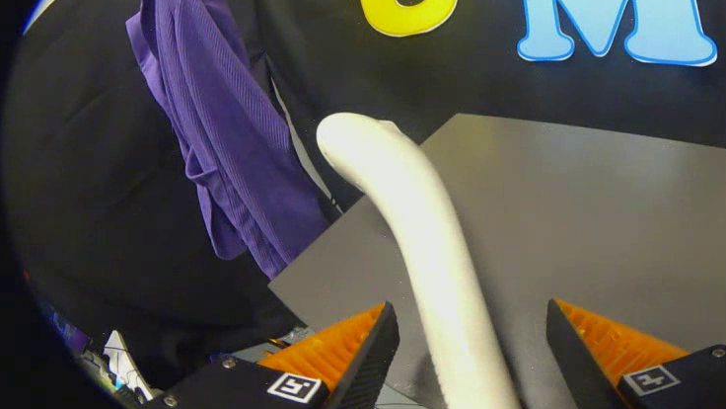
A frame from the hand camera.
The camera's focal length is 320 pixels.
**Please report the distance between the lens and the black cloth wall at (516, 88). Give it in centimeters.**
about 50.3 centimeters

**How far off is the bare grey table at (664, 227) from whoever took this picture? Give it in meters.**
about 0.137 meters

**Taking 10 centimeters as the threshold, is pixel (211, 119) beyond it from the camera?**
yes

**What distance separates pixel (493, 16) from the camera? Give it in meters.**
about 0.446 meters

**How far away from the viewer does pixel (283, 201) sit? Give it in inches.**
about 15.7 inches

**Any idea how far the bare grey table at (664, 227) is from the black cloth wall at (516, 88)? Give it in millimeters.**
about 462 millimeters

